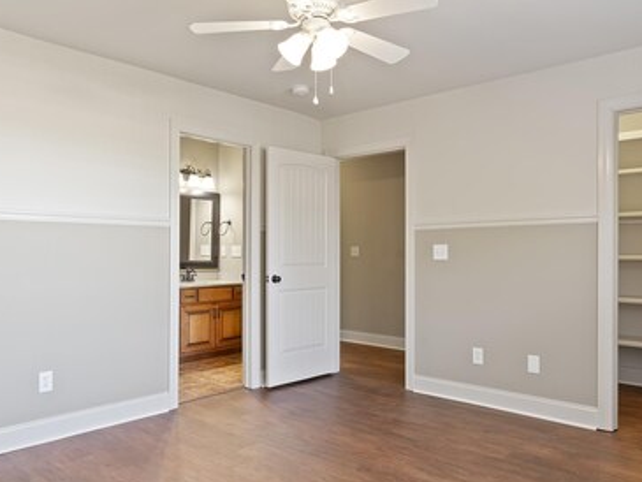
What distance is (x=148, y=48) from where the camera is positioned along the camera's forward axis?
3.32m

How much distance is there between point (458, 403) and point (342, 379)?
1151 mm

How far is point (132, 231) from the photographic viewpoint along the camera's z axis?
361cm

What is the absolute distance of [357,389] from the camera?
443cm

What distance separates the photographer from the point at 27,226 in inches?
122

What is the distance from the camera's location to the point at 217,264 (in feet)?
20.7

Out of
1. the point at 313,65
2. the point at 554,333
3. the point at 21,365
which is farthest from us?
the point at 554,333

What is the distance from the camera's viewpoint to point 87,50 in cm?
335

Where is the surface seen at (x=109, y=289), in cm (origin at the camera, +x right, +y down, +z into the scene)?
(-142, 33, 348)

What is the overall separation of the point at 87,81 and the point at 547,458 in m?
3.64

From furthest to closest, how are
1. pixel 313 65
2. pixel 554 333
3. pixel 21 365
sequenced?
1. pixel 554 333
2. pixel 21 365
3. pixel 313 65

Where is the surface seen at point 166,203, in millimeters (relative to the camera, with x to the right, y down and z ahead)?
(-1136, -276, 3796)

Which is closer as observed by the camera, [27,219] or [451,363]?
[27,219]

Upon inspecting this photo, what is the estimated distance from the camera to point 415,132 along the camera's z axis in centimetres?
444

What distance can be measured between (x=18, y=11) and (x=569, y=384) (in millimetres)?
4088

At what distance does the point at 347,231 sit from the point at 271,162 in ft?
8.49

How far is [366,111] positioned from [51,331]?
314cm

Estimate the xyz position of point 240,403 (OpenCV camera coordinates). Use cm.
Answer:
(-62, 125, 396)

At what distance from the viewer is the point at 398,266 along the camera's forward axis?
6.29 meters

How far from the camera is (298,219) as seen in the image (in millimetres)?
4633

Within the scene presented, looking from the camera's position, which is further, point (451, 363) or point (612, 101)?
point (451, 363)

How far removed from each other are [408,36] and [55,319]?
2.77 meters

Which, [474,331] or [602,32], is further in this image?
[474,331]
